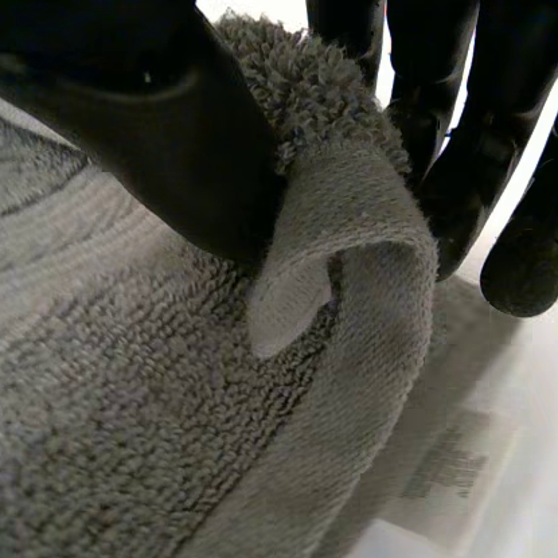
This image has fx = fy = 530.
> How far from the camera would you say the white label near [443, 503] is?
14.9 centimeters
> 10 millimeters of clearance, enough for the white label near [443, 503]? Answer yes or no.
No
